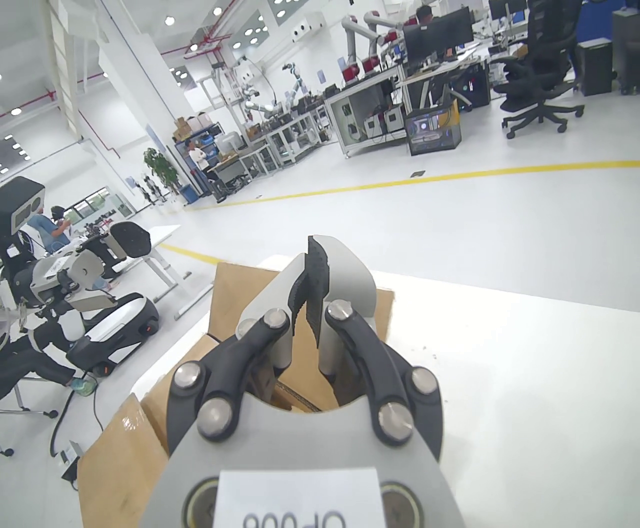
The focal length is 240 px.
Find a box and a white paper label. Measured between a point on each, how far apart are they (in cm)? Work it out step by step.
Box: at (432, 129), depth ~ 208.8 cm
White paper label: at (334, 497), depth ~ 4.1 cm
Offset in the image plane ~ 159.7 cm
Depth offset = 208.8 - 4.1 = 204.7 cm
Total distance = sqrt(offset in the image plane**2 + depth offset**2) = sqrt(159.7**2 + 204.7**2) = 259.6 cm
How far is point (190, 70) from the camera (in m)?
5.389
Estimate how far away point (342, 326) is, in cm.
7.8
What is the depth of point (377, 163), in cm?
259.1
